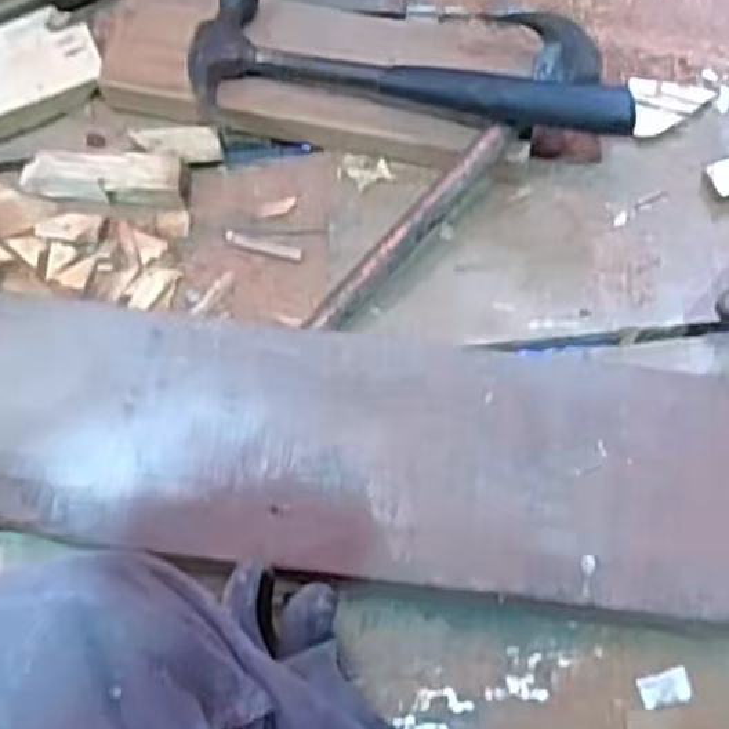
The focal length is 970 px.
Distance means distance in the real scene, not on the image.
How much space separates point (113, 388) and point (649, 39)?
495 mm

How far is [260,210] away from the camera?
74.3 centimetres

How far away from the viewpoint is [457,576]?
54.5 centimetres

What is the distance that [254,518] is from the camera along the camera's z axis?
22.19 inches

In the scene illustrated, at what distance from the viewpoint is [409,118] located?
70.6 centimetres

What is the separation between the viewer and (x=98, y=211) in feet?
2.438

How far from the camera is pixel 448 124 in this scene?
706 millimetres

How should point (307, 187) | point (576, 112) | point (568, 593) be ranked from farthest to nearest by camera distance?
point (307, 187) > point (576, 112) > point (568, 593)

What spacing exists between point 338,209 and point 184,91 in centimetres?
14.1

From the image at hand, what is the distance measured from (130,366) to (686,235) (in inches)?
16.05

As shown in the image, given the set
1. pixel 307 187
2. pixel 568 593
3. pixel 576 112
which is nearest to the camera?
pixel 568 593

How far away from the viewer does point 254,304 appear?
0.718 meters

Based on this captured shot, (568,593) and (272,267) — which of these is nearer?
(568,593)

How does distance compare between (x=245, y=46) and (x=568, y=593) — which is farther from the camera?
(x=245, y=46)

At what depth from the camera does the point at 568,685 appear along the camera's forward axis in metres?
0.599

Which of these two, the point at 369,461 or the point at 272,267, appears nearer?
the point at 369,461

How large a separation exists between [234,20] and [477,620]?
0.470 m

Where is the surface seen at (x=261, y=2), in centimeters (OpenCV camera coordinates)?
(-7.8, -28.1, 76.6)

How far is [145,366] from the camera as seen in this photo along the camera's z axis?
0.596m

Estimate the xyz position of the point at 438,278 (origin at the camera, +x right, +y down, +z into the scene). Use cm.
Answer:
(5.4, -6.2, 69.9)

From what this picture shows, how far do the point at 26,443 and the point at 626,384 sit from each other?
356mm

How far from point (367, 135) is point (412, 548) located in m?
0.322

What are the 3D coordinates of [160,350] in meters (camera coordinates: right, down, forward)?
(-0.122, -0.009, 0.598)
